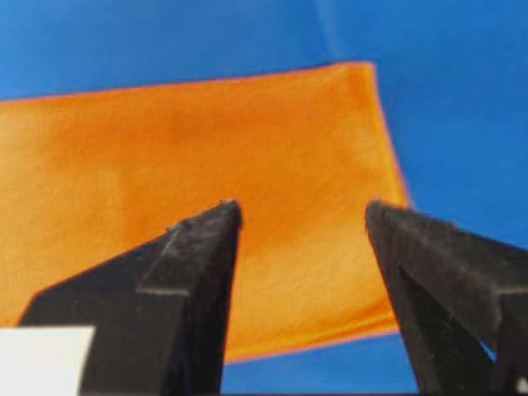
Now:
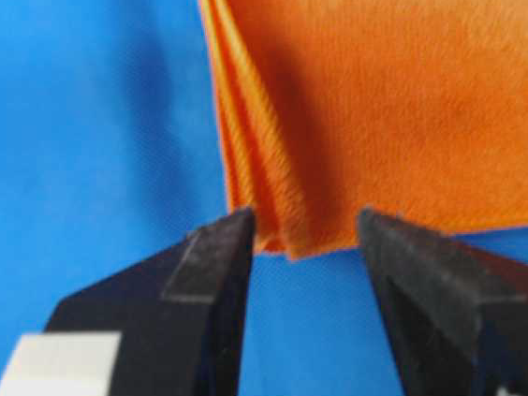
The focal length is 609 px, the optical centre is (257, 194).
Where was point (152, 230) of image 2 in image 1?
out of view
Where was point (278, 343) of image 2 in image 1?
out of view
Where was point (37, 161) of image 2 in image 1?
out of view
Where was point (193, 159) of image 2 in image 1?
out of view
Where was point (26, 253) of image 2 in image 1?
out of view
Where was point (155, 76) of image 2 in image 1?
out of view
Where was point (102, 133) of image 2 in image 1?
out of view
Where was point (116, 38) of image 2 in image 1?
out of view
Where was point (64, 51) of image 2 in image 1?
out of view
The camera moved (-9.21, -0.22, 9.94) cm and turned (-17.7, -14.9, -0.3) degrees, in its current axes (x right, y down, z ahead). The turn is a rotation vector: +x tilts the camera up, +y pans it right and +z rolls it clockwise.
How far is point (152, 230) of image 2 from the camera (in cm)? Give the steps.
Same point in image 1: out of view, so can't triangulate
Depth by eye ≈ 21.1 cm
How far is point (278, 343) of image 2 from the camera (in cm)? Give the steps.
Same point in image 1: out of view, so can't triangulate
Depth by eye ≈ 20.7 cm
